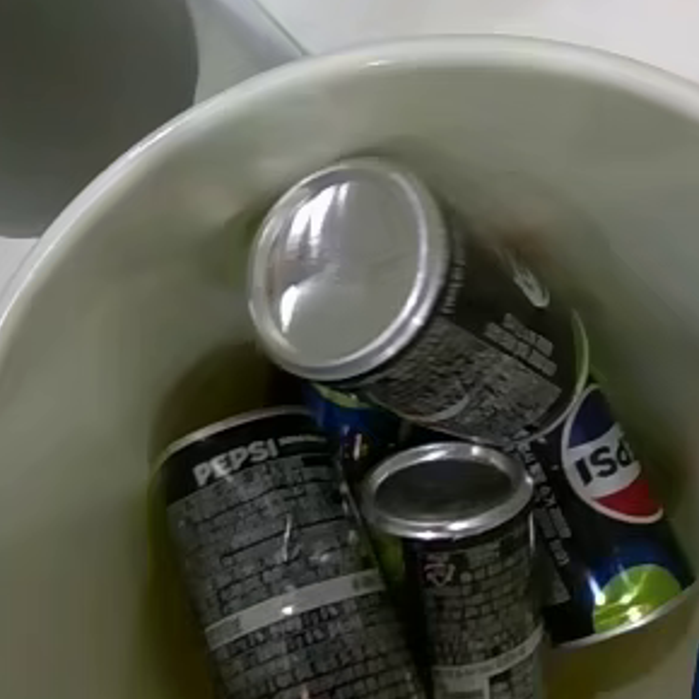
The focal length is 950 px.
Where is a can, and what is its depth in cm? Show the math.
Location: (309, 661)
Endpoints: (206, 638), (382, 579)
Span in pixels = sqrt((382 - 206)^2 + (638 - 579)^2) = 186 px
Actual span ≈ 5.1 cm
Depth = focal length * actual span / span in pixels = 950 * 5.1 / 186 = 26.0 cm
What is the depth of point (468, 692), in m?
0.279
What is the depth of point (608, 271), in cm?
26.5
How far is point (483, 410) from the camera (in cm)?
26.6
